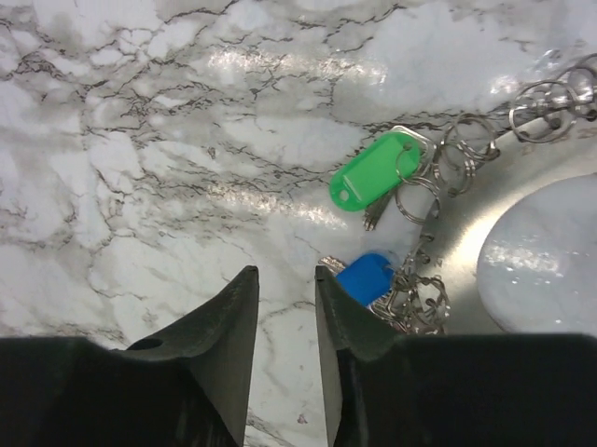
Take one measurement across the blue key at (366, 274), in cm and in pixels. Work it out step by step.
Physical size ≈ 2.2 cm
Edges: (355, 260), (381, 295)
Size in the image = √((381 - 355)² + (295 - 260)²) = 44 px
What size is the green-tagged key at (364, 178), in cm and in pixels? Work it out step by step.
Physical size ≈ 4.9 cm
Edges: (334, 202), (416, 140)
Size in the image = √((416 - 334)² + (202 - 140)²) = 103 px
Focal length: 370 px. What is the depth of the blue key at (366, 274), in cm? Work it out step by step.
Depth = focal length × physical size / size in the image = 370 × 2.2 / 44 = 18.5 cm
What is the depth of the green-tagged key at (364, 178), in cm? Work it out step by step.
Depth = focal length × physical size / size in the image = 370 × 4.9 / 103 = 17.6 cm
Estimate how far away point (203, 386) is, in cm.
6.2
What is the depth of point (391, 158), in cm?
16.7
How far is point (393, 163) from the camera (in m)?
0.168
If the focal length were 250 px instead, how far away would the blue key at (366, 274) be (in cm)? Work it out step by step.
Depth = focal length × physical size / size in the image = 250 × 2.2 / 44 = 12.5 cm
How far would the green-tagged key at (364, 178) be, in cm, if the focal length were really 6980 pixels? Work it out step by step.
Depth = focal length × physical size / size in the image = 6980 × 4.9 / 103 = 332.1 cm
